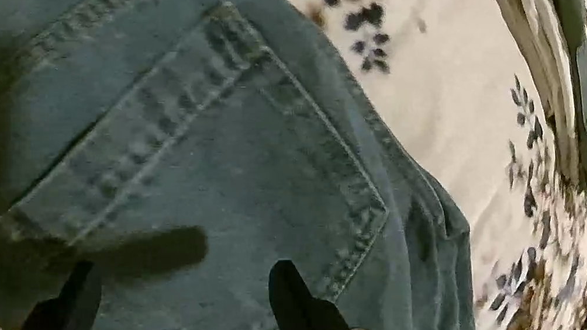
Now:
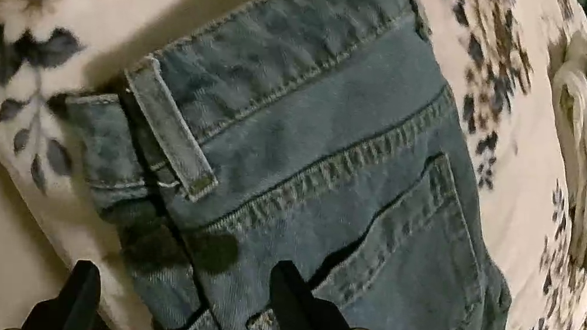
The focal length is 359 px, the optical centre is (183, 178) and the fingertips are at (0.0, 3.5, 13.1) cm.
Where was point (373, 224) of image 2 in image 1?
[122, 99]
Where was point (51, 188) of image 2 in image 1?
out of view
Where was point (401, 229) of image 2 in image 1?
[178, 103]
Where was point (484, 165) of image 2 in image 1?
[366, 42]
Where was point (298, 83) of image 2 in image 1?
out of view
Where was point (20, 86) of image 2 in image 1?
out of view
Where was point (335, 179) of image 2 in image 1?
[50, 53]
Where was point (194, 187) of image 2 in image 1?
out of view
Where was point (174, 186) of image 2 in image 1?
out of view
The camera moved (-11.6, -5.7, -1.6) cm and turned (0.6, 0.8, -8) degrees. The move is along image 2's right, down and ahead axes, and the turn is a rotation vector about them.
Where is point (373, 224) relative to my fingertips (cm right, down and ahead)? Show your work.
Match in image 1: (122, 99)
Lens distortion: too large to triangulate
Estimated depth ~ 15.7 cm
Right of the camera ~ 9.3 cm
Down from the camera ~ 2.2 cm
From the fingertips = (right, down, depth) - fingertips = (9.3, 2.2, 15.7) - (0.0, 3.5, 13.1) = (9.3, -1.3, 2.6) cm
Between the fingers? no
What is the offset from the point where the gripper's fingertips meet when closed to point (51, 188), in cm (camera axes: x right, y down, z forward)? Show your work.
Match in image 1: out of view, so can't triangulate
Estimated depth ~ 17.6 cm
Right of the camera ~ -6.8 cm
Down from the camera ~ 0.5 cm
From the fingertips = (right, down, depth) - fingertips = (-6.8, 0.5, 17.6) - (0.0, 3.5, 13.1) = (-6.8, -3.0, 4.5) cm
Between the fingers? no
